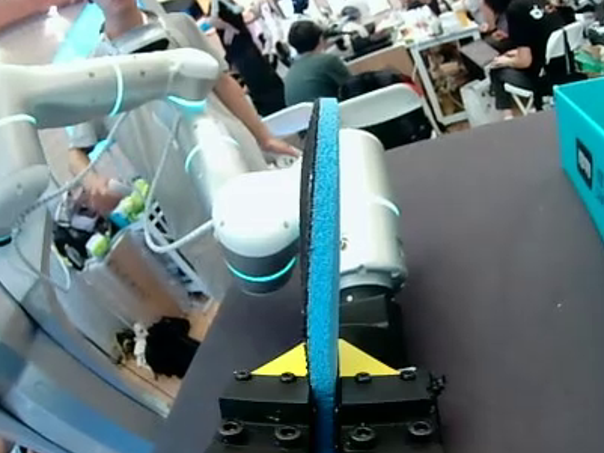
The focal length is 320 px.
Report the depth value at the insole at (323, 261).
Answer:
0.085 metres
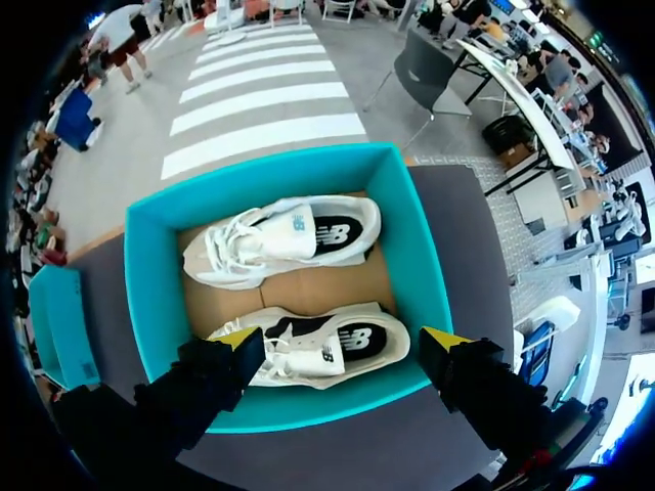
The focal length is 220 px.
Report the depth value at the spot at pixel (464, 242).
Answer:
0.405 metres
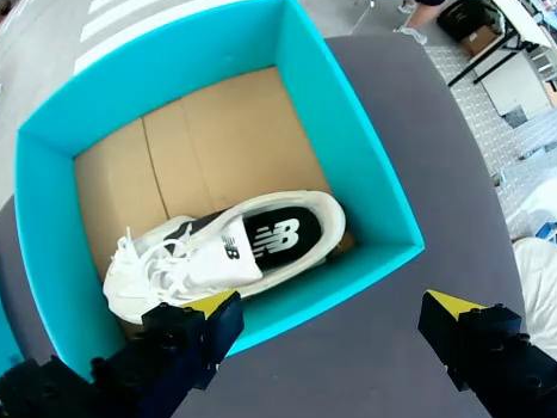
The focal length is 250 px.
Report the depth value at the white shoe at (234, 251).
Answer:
0.202 metres
